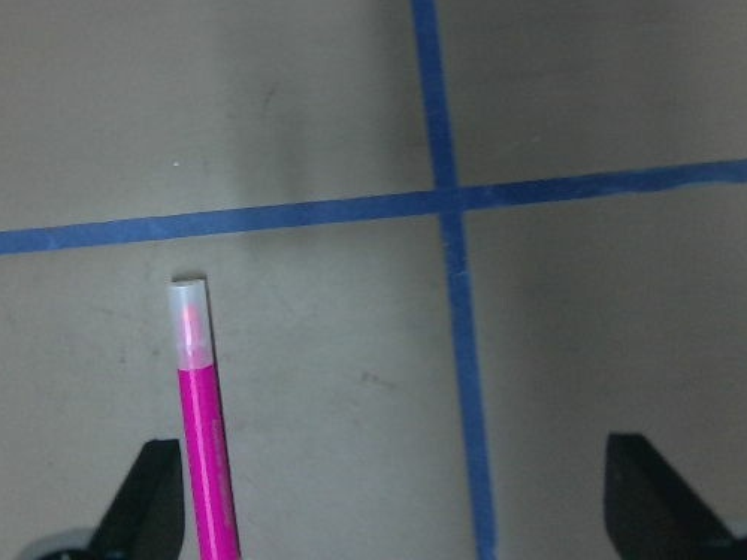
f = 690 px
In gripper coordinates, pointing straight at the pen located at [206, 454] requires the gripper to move down.
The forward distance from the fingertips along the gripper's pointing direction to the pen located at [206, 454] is 4.7in.
